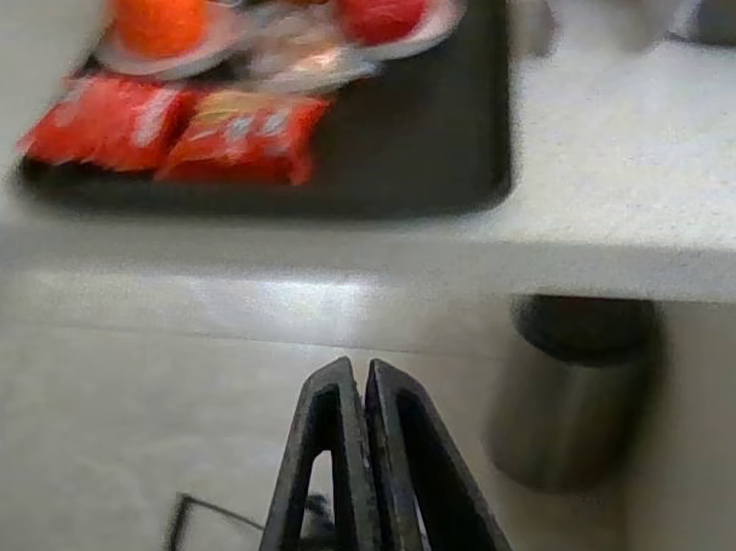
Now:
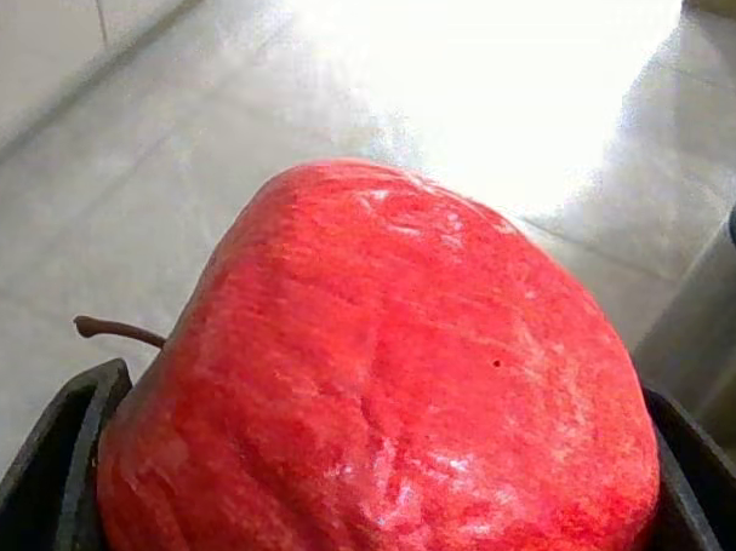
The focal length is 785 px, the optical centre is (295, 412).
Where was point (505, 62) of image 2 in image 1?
hidden
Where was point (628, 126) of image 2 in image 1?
hidden
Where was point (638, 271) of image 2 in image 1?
[463, 356]
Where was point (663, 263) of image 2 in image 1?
[481, 341]
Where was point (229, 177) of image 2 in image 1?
[84, 394]
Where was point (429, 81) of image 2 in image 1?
hidden
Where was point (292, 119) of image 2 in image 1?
[122, 321]
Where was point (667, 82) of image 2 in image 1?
hidden
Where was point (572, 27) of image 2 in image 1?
hidden
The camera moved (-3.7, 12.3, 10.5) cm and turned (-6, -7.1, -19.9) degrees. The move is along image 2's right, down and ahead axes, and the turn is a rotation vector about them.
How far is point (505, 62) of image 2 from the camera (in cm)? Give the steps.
Same point in image 1: hidden, so can't triangulate
Estimated depth ≈ 148.0 cm
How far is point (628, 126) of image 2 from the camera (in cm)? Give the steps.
Same point in image 1: hidden, so can't triangulate
Estimated depth ≈ 142.0 cm
